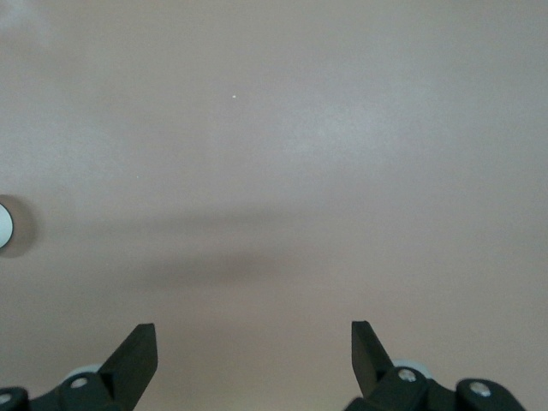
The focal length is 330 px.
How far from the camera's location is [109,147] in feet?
1.997

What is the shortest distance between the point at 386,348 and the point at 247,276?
0.299 metres

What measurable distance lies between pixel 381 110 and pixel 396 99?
0.105 feet

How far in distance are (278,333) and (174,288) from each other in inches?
8.60

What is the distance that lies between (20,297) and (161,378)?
32.5cm

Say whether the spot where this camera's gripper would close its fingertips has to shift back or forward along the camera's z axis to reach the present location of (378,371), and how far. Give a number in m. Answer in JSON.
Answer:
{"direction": "back", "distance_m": 0.051}

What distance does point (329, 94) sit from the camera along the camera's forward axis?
576 millimetres

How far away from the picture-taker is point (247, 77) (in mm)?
580

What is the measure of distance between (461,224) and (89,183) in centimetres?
69.0

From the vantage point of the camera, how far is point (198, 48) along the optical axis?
1.895 feet

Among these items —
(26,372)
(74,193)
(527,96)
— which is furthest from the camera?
(26,372)

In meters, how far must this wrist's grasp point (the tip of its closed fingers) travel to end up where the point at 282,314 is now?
0.489

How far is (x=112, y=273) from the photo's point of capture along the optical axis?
0.640 metres

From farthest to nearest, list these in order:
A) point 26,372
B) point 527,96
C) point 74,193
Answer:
point 26,372 > point 74,193 > point 527,96

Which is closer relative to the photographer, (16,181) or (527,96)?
(527,96)

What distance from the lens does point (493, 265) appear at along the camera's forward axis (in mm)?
601

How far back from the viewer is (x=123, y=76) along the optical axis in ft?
1.936

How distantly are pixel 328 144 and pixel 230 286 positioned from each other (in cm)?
32.0

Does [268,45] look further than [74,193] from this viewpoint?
No

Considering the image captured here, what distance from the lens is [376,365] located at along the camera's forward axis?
4.48 inches

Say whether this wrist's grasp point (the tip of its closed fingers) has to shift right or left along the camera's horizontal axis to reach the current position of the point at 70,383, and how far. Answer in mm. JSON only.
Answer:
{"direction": "left", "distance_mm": 53}

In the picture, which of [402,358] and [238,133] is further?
[402,358]

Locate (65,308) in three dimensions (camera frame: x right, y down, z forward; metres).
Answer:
(-0.420, 0.203, 0.654)

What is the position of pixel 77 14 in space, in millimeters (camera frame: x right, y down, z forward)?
(-352, -341, 581)

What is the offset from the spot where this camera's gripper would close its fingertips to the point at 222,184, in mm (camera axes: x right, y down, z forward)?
(-88, -100, 442)

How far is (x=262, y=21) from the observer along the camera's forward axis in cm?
56.7

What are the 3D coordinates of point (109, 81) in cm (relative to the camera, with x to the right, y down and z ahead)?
(-30.1, -22.6, 59.3)
